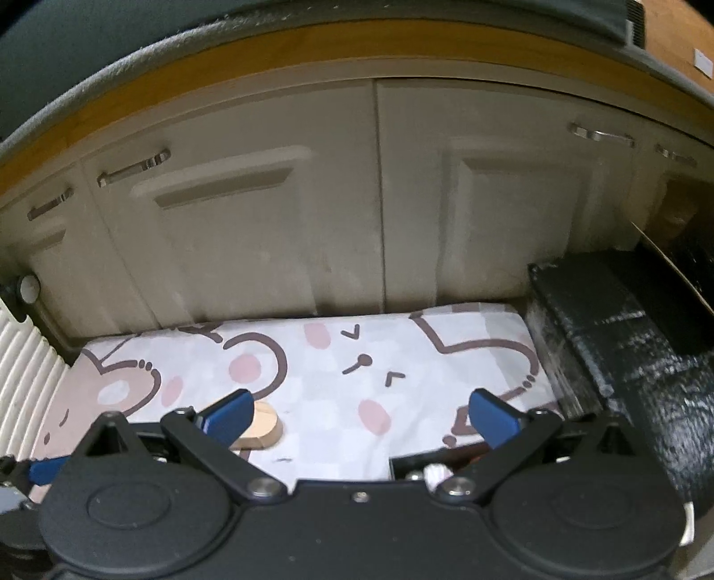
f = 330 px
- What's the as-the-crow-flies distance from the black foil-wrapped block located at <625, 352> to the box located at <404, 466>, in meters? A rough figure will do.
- About 0.23 meters.
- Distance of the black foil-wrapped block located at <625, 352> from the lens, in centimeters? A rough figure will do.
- 24 centimeters.
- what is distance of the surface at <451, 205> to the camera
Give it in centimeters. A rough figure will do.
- The depth is 31 centimeters.
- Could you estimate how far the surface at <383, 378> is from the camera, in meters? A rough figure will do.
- About 0.34 meters from the camera.
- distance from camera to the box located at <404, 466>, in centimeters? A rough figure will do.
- Estimated at 22 centimeters.
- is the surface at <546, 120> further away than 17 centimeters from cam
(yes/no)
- Yes.
